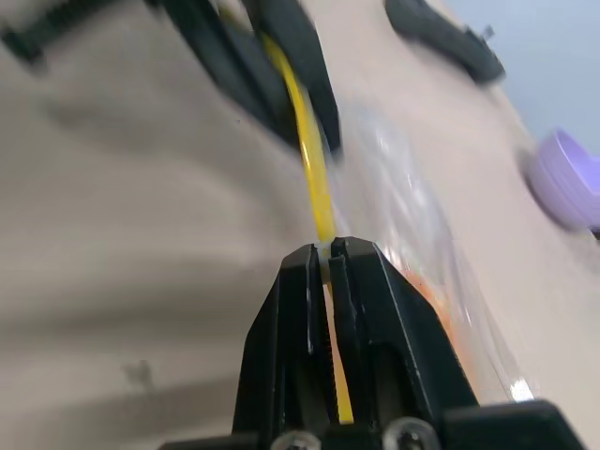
the depth at the surface at column 254, row 273?
Roughly 0.171 m.

Does the gap between the lens and the surface at column 217, row 234 exceed 0.1 m? (Y/N)
Y.

The surface at column 102, row 291: more than 0.08 m from the lens or not? (Y/N)
Y.

How far from the camera would you say the surface at column 179, row 290 is?
Close to 0.145 m.

Could you check which is nearer to the camera, the surface at column 547, row 194 or the surface at column 25, row 311?
Closer: the surface at column 25, row 311

What's the depth of the surface at column 352, row 293 in this frame?
0.072 m, roughly.

